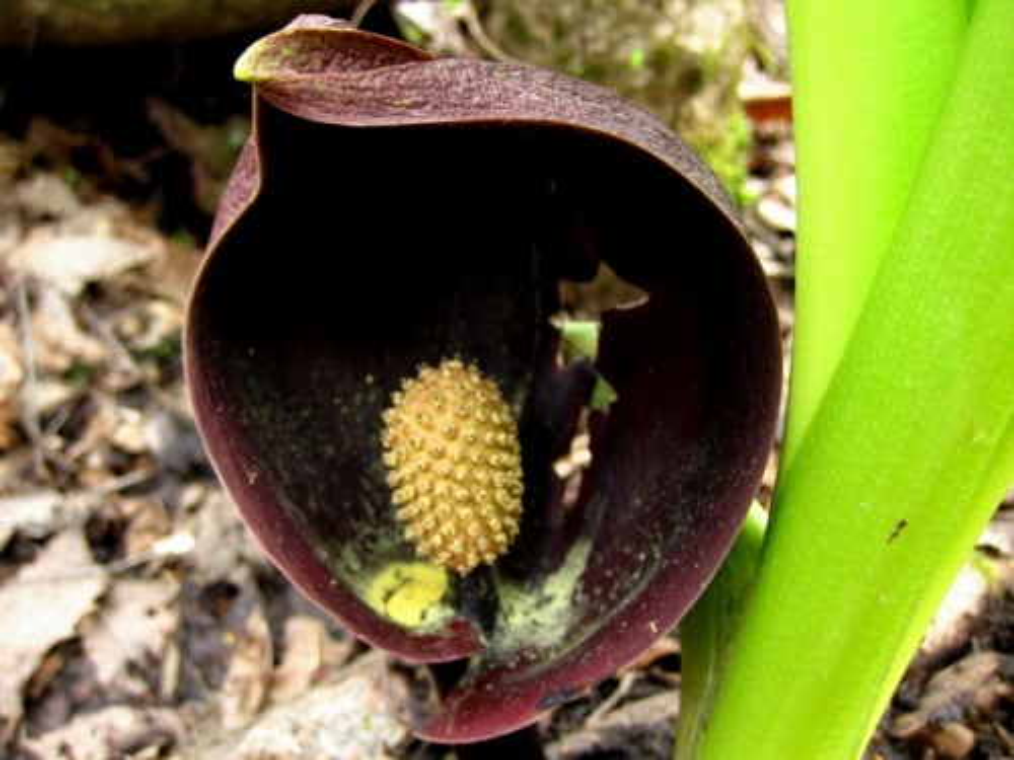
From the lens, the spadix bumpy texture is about 23.0 cm away.
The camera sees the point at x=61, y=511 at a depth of 33.5 cm.
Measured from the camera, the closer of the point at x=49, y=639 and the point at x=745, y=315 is the point at x=745, y=315.
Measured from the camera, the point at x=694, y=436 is 22.2 cm away.
